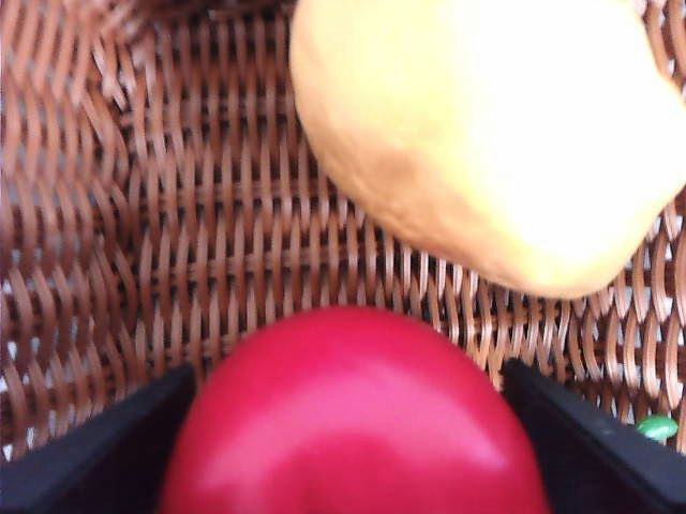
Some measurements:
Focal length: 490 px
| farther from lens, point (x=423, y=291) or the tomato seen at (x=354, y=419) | point (x=423, y=291) |
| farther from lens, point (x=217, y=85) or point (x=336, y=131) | point (x=217, y=85) |
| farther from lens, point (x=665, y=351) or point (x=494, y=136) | point (x=665, y=351) |
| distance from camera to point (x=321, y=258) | 15.0 cm |
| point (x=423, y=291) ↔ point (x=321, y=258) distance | 3.4 cm |
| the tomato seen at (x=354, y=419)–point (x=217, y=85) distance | 10.9 cm |
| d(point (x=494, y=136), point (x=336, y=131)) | 3.0 cm |
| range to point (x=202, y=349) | 14.8 cm |
